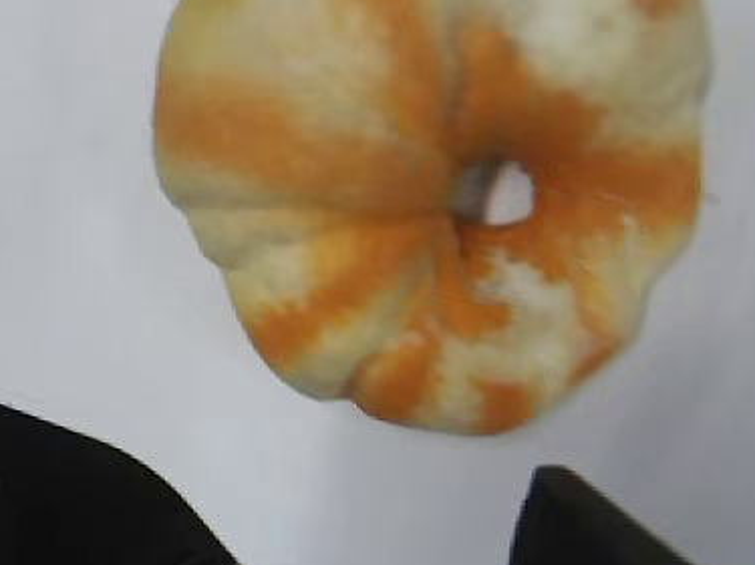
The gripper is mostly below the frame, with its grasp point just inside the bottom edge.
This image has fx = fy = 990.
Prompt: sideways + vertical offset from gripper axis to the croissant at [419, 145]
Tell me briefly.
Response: You'd move 26 millimeters to the right and 38 millimeters up.

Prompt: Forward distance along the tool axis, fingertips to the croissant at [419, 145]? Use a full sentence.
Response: Only counting the approach direction, the croissant at [419, 145] is forward of the fingertip plane by 57 millimeters.

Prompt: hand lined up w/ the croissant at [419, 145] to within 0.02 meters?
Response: No.

